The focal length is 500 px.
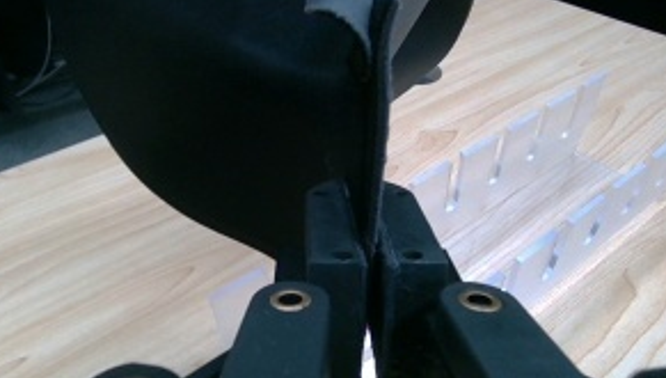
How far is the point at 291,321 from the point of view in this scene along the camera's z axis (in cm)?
6.7

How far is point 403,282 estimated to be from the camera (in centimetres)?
8.0

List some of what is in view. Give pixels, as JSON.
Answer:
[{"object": "clear plastic slotted rack", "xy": [557, 163]}, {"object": "pouch", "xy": [223, 92]}]

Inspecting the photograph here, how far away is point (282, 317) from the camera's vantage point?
0.225 feet

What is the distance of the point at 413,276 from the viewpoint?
80mm

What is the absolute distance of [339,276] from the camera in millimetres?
80
